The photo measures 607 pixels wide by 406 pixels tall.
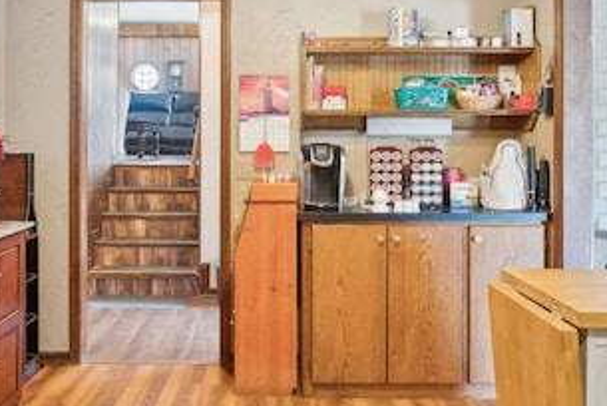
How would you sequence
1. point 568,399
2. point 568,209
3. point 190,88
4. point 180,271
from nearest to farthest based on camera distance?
point 568,399
point 568,209
point 180,271
point 190,88

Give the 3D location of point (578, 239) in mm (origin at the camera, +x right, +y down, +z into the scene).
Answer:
(1387, 174, 3480)

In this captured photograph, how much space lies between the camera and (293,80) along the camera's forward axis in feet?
12.5

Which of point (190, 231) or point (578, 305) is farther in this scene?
point (190, 231)

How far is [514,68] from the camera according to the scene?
3856mm

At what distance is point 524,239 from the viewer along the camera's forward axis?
3543 millimetres

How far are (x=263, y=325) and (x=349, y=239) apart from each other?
0.62m

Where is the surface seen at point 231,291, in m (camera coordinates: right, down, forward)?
(-0.42, 0.50, 3.91)

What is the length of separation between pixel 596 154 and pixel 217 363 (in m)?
2.41

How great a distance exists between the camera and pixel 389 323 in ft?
11.5

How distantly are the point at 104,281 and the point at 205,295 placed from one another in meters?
0.88

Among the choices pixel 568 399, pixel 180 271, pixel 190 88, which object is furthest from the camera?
pixel 190 88

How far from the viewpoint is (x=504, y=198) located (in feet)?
11.8

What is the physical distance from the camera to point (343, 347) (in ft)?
11.5

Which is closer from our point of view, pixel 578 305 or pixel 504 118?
pixel 578 305

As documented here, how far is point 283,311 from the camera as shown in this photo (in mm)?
3503

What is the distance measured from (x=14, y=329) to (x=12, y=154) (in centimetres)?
105

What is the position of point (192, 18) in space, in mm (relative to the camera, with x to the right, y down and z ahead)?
(-1359, -2240, 7823)

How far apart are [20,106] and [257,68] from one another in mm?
1403

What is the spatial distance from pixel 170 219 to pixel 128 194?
1.81 feet

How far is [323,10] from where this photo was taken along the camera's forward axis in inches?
149

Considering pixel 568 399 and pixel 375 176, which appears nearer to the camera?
pixel 568 399

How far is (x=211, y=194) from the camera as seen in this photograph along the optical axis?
568 cm
